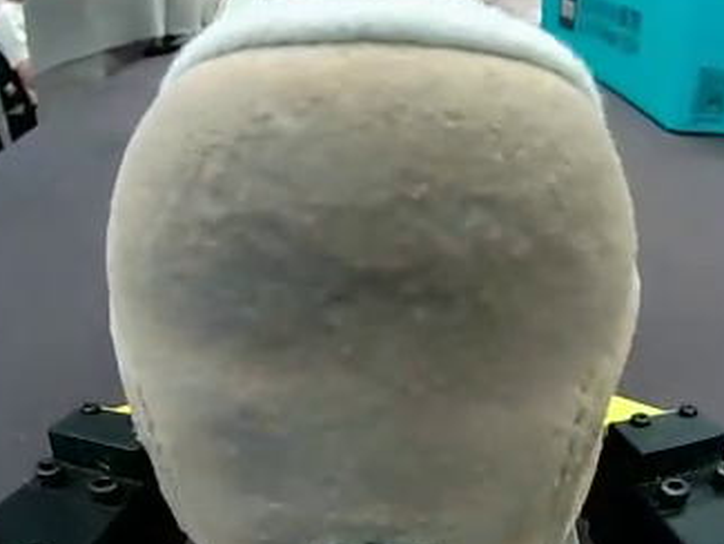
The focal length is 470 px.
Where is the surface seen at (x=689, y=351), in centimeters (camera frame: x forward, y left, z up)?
(14.7, -12.4, -3.5)

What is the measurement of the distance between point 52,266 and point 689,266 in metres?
0.33

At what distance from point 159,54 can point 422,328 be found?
81.5 cm

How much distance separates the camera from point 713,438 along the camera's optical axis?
63 mm

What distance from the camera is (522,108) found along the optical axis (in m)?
0.04

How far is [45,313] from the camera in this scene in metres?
0.18

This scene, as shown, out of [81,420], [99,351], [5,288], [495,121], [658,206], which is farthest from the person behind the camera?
[658,206]

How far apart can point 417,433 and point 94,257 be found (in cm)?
22.6

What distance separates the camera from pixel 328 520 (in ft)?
0.17

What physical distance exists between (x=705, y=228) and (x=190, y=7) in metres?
0.94

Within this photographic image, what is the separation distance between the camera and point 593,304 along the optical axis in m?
0.05

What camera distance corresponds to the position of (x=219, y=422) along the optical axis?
0.171 ft

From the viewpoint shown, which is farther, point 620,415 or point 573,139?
point 620,415

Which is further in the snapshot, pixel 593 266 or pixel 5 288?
pixel 5 288

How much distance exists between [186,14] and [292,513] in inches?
38.12

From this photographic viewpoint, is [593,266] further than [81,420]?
No

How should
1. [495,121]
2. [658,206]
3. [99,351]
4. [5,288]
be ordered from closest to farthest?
1. [495,121]
2. [99,351]
3. [5,288]
4. [658,206]

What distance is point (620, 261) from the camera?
5.0 cm

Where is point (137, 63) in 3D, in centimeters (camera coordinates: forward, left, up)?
(65.2, 37.7, 32.8)

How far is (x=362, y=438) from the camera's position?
0.05 m

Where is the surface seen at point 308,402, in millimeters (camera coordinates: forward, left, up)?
(50, 6, -14)

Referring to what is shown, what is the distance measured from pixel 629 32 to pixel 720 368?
360mm

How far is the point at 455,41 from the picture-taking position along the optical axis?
0.05 meters
